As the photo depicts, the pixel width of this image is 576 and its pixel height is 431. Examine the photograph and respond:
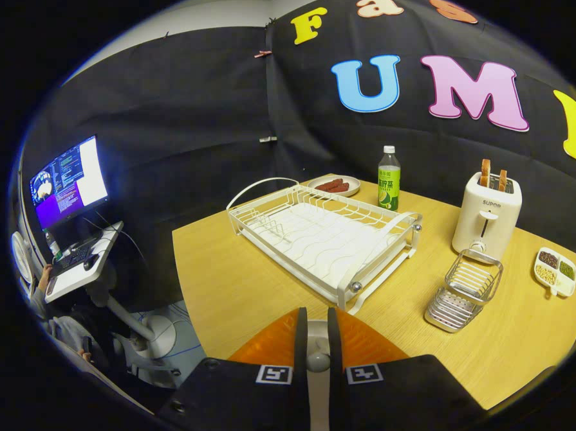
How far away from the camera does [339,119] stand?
801 mm

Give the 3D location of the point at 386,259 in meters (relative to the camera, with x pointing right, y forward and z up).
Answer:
(0.180, 0.350, -0.092)

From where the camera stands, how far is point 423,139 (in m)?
0.564

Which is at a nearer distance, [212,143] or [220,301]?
[220,301]

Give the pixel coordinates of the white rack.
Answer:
(327, 237)

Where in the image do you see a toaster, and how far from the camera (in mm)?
(487, 214), 239 mm

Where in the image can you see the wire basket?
[464,291]

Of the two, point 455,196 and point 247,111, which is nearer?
point 455,196

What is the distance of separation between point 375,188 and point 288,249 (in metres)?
0.472

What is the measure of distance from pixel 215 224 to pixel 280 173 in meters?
0.605

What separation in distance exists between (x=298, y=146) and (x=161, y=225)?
834 millimetres

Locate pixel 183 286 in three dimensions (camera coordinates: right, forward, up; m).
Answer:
(-0.226, 0.380, -0.165)

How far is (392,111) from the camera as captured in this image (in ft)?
1.974

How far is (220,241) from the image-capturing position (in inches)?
21.76

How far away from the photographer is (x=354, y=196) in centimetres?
68.4

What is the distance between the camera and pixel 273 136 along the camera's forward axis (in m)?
1.081

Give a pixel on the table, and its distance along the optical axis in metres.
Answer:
[224,269], 0.427 metres

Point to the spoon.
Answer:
(318, 360)

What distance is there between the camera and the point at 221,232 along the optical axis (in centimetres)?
60.5

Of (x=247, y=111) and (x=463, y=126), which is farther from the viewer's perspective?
(x=247, y=111)

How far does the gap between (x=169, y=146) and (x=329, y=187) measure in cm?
75.2

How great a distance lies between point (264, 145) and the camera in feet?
3.533

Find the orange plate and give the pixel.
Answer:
(269,342)
